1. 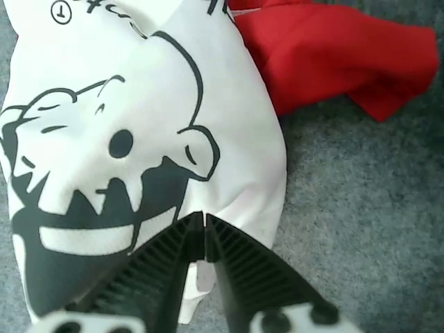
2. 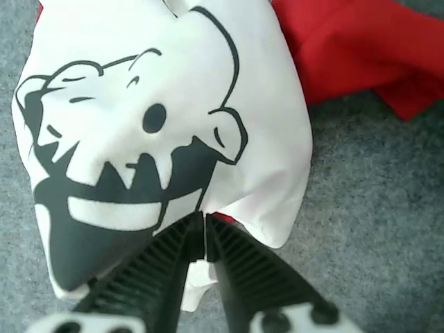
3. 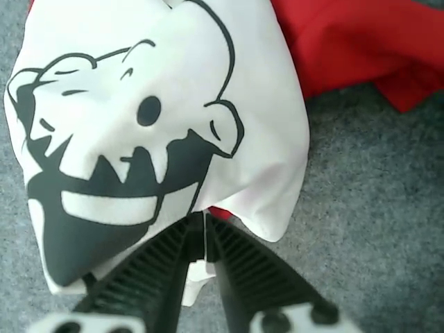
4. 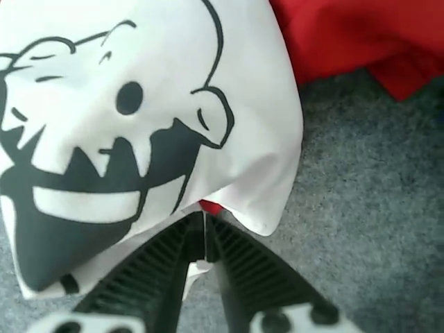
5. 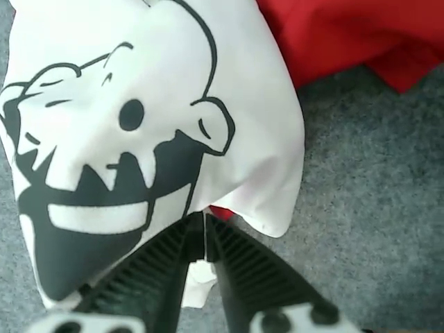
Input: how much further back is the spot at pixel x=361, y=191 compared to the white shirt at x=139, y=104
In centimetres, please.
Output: 8.0 centimeters
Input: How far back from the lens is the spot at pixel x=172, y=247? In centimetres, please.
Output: 10.4 centimeters
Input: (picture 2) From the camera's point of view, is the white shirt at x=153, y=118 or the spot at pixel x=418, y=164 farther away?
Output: the spot at pixel x=418, y=164
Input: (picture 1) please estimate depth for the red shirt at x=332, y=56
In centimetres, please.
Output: 15.1 centimeters
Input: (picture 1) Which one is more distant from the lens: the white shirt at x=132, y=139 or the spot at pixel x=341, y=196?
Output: the spot at pixel x=341, y=196
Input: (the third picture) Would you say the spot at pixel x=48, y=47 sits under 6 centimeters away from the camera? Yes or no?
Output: no
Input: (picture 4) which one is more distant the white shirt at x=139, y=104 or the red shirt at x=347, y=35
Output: the red shirt
